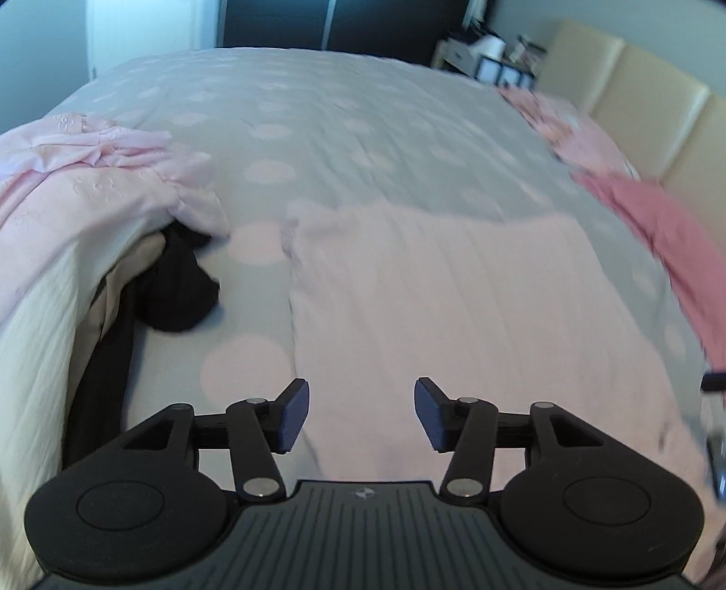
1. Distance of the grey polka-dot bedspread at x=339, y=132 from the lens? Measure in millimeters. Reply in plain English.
The grey polka-dot bedspread at x=339, y=132 has a depth from the camera of 583 millimeters.
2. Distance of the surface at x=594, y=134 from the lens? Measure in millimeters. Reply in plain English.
The surface at x=594, y=134 has a depth from the camera of 943 millimeters.
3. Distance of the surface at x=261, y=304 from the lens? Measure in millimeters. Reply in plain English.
The surface at x=261, y=304 has a depth from the camera of 302 millimeters.
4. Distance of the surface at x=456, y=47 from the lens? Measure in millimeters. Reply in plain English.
The surface at x=456, y=47 has a depth from the camera of 1545 millimeters.
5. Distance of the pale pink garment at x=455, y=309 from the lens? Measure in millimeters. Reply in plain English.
The pale pink garment at x=455, y=309 has a depth from the camera of 348 millimeters.
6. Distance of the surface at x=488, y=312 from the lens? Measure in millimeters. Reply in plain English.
The surface at x=488, y=312 has a depth from the camera of 357 millimeters.
